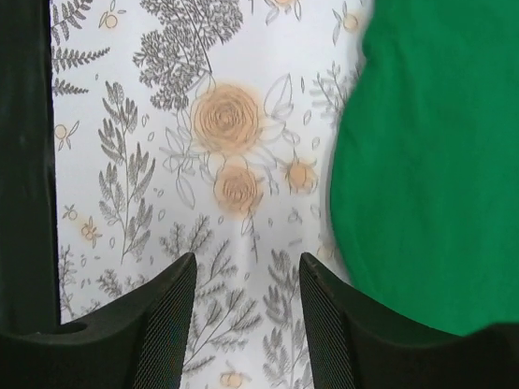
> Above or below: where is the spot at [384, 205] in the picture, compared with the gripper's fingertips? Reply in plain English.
In the picture, the spot at [384, 205] is above the gripper's fingertips.
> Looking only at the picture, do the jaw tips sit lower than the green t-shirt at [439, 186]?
Yes.
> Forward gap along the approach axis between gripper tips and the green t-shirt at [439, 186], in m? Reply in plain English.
Something like 0.063 m.
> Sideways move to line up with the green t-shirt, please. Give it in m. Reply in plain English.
Roughly 0.108 m right for the green t-shirt.
